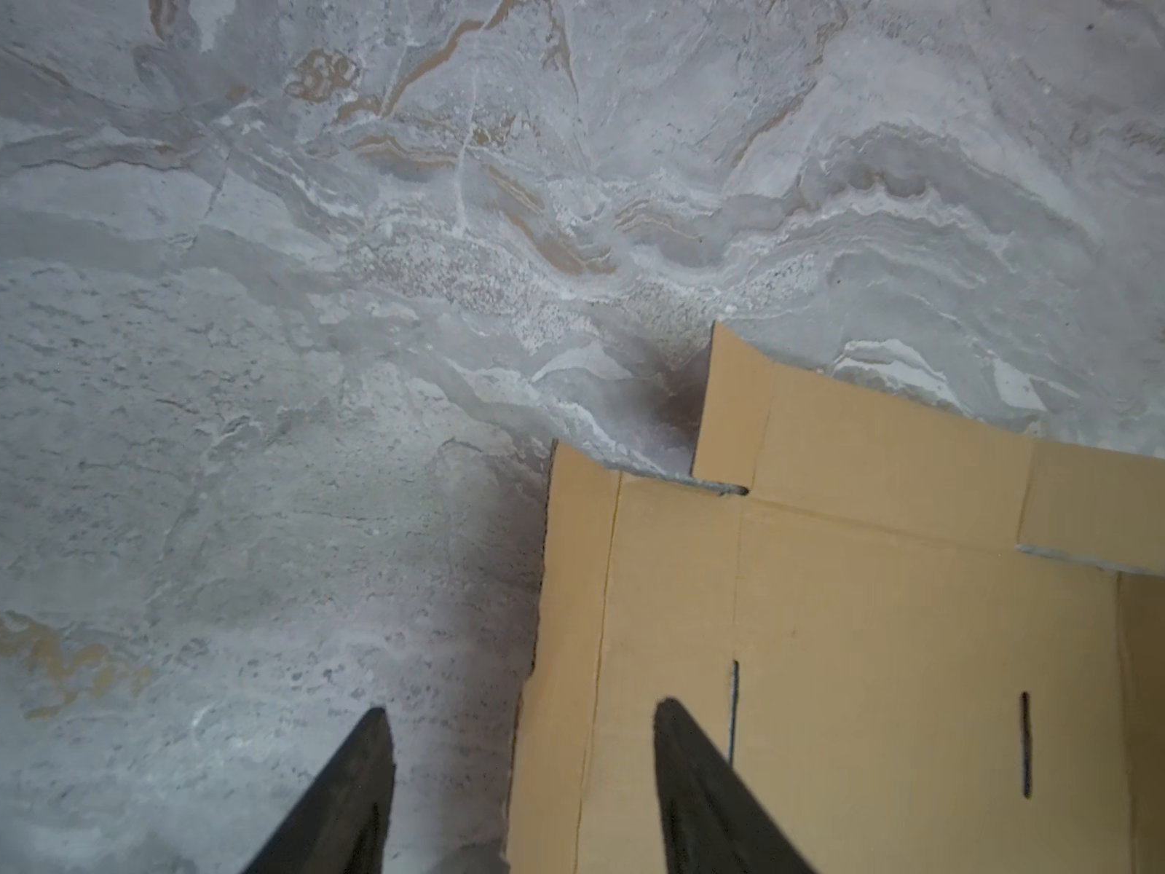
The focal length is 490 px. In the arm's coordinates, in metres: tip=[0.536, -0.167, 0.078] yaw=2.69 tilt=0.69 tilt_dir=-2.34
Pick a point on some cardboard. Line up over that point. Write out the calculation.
Cardboard: pixel (961, 702)
Where the gripper would land: (466, 663)
Offset right in the picture ~ 0.207 m
Offset up in the picture ~ -0.026 m
Picture right, in the arm's axes = (cos(yaw), sin(yaw)) = (cos(2.69), sin(2.69)) = (-0.900, 0.436)
Picture up, in the arm's axes = (-sin(yaw), cos(yaw)) = (-0.436, -0.900)
Move = offset right * picture right + offset up * picture up = 0.207 * (-0.900, 0.436) + (-0.026) * (-0.436, -0.900) = (-0.175, 0.114) m
Target = tip + move = (0.536, -0.167) + (-0.175, 0.114) = (0.361, -0.053) m
Distance to move = sqrt((-0.175)**2 + 0.114**2) = 0.209 m
Lined up already (within 0.02 m)? 0.209 >= 0.02, so no
